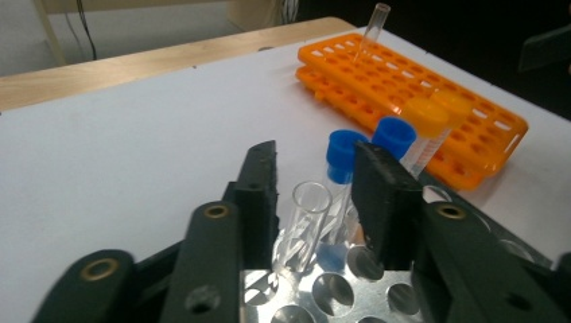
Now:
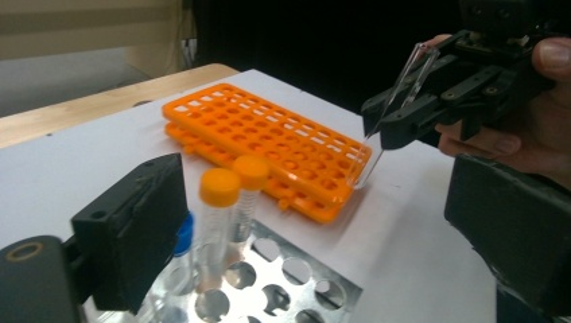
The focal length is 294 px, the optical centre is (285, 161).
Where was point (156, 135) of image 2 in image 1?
[285, 78]
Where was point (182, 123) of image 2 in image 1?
[318, 67]
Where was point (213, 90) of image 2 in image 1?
[345, 39]
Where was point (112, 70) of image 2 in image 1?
[214, 24]
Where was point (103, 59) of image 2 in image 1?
[207, 14]
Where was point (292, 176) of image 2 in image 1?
hidden
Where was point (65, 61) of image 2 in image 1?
[176, 13]
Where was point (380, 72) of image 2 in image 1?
[511, 42]
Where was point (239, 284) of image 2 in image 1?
hidden
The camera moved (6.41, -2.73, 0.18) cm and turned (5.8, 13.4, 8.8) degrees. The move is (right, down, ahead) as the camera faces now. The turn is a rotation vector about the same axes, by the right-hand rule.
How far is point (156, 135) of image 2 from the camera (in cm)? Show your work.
In image 1: (285, 78)
Lens distortion: small
With the camera's turn undone = (285, 78) rotated by (-5.8, -13.4, -8.8) degrees = (205, 114)
Shift in x = 205 - 156 = 49 px
Pixels from centre = 205 - 285 = -80 px
Depth = (focal length · move right - pixels from centre · move ahead) / shift = (294 · 6.41 - (-80) · 0.18) / 49 = (1884.54 - (-14.4)) / 49 = 1898.94 / 49 = 38.8 cm
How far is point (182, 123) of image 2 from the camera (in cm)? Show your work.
In image 1: (318, 67)
Lens distortion: small
With the camera's turn undone = (318, 67) rotated by (-5.8, -13.4, -8.8) degrees = (237, 100)
Shift in x = 237 - 182 = 55 px
Pixels from centre = 237 - 285 = -48 px
Depth = (focal length · move right - pixels from centre · move ahead) / shift = (294 · 6.41 - (-48) · 0.18) / 55 = (1884.54 - (-8.64)) / 55 = 1893.18 / 55 = 34.4 cm
